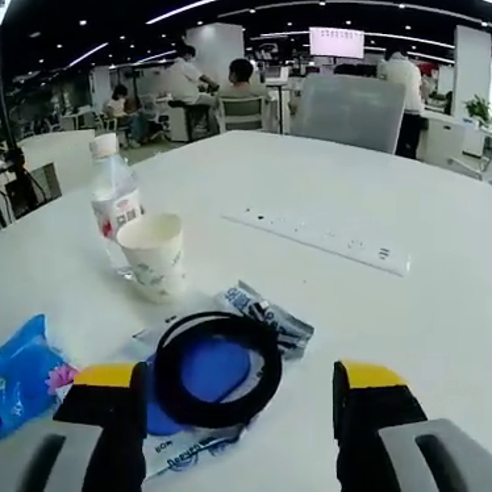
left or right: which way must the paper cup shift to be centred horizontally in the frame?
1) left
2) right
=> 2
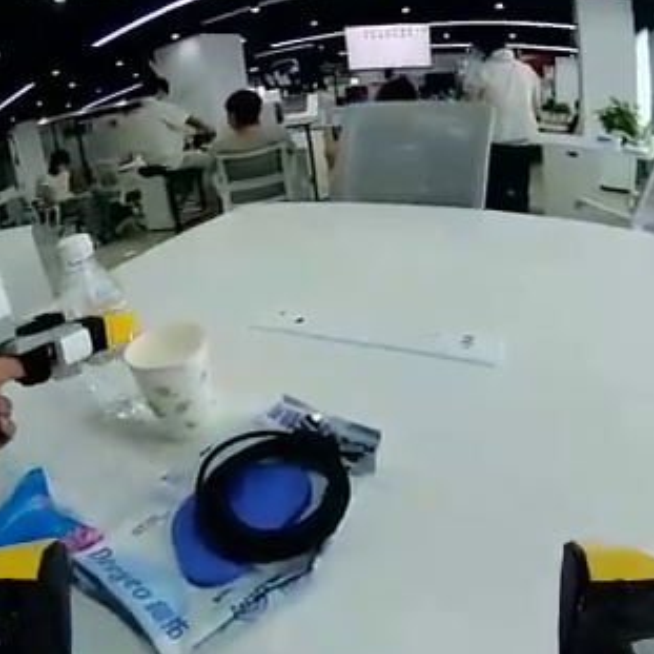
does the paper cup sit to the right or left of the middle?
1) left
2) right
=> 1
